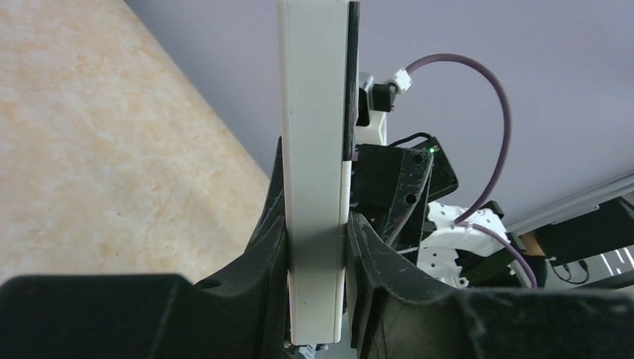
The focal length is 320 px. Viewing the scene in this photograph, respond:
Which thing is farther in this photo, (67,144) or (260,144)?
(260,144)

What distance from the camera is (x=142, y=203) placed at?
1.629 feet

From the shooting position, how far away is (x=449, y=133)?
2.470 ft

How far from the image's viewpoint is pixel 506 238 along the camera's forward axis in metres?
0.49

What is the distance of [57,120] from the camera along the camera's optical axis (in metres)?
0.45

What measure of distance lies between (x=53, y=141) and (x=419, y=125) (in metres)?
0.68

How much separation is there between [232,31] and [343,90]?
752mm

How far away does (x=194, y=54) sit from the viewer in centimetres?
78.8

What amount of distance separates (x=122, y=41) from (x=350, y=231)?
71.2 cm

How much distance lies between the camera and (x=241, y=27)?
74.1 centimetres

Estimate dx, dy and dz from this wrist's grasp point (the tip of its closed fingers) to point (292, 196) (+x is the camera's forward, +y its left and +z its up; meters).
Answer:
(-0.030, 0.011, 0.013)

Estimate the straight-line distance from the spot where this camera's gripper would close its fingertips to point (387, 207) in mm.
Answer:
103

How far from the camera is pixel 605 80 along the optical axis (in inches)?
25.68

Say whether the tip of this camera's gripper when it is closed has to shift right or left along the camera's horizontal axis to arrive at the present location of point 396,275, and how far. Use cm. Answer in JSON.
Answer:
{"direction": "right", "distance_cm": 2.0}

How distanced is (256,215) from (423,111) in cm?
44.5

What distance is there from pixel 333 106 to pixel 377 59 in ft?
2.19

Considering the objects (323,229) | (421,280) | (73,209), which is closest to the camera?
(421,280)

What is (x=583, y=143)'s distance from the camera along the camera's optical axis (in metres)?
0.71

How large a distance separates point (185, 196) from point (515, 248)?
0.56 m

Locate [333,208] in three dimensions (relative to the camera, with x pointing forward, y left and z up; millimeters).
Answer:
(121, -4, -11)

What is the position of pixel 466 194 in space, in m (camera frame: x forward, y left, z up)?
(0.809, -0.363, -0.039)

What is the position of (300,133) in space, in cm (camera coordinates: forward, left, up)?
(10.7, 0.7, 1.5)

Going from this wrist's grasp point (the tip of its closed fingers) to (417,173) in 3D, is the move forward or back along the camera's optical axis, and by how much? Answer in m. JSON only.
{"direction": "forward", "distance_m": 0.096}

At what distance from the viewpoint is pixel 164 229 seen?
50.6 centimetres

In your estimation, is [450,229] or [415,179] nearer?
[415,179]

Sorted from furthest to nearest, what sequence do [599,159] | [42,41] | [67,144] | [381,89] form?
[599,159] → [42,41] → [67,144] → [381,89]

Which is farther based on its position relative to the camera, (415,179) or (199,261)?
(199,261)
